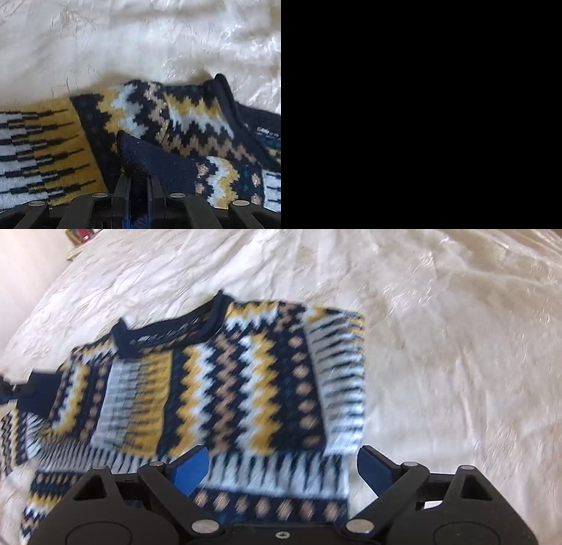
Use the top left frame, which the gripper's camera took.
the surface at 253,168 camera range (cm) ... 24
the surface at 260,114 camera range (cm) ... 29
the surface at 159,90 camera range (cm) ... 25
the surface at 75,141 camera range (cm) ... 21
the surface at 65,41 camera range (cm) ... 26
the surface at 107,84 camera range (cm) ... 24
